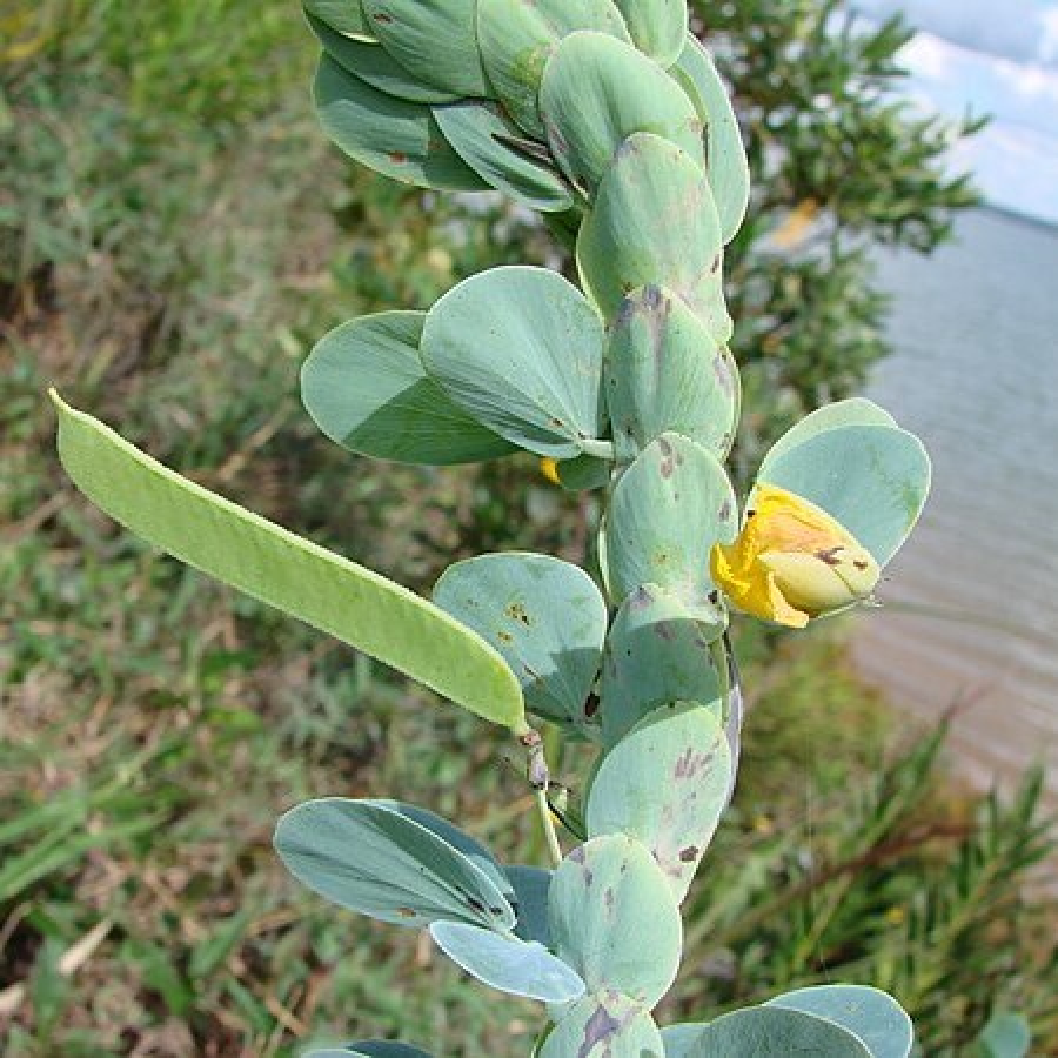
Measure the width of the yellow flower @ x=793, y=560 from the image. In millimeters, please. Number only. 13
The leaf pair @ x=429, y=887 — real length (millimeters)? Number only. 36
